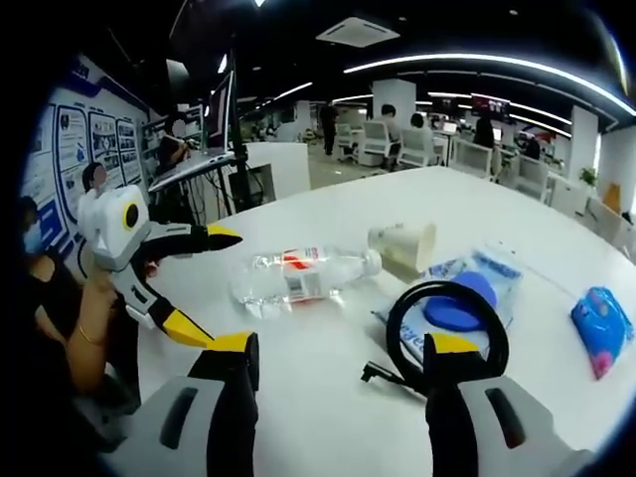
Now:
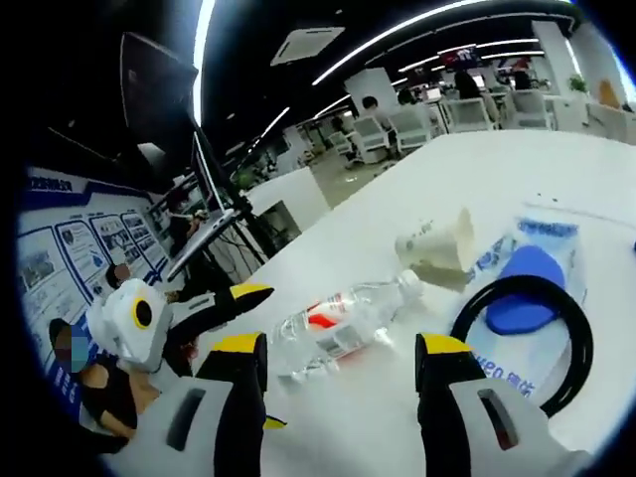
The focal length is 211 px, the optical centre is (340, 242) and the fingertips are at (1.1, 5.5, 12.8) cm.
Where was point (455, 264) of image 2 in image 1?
[412, 262]
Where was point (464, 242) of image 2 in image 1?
[425, 248]
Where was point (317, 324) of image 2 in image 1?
[291, 264]
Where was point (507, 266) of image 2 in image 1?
[452, 279]
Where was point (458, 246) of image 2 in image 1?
[419, 249]
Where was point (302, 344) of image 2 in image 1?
[272, 276]
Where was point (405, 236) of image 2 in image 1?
[379, 227]
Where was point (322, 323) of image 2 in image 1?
[296, 264]
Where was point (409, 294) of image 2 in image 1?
[369, 270]
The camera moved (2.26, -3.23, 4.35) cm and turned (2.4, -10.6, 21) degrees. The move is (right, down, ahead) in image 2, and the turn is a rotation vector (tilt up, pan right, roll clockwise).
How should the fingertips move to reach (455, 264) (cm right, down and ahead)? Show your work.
In image 1: (412, 262)
Lens distortion: too large to triangulate
Depth ≈ 19.3 cm
Right of the camera ≈ 11.8 cm
Down from the camera ≈ 2.3 cm
From the fingertips = (right, down, depth) − fingertips = (11.8, 2.3, 19.3) − (1.1, 5.5, 12.8) = (10.7, -3.2, 6.5) cm
Between the fingers? no
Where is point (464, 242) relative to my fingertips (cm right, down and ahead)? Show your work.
In image 1: (425, 248)
Lens distortion: too large to triangulate
Depth ≈ 19.7 cm
Right of the camera ≈ 13.2 cm
Down from the camera ≈ 0.1 cm
From the fingertips = (right, down, depth) − fingertips = (13.2, 0.1, 19.7) − (1.1, 5.5, 12.8) = (12.1, -5.4, 6.9) cm
Between the fingers? no
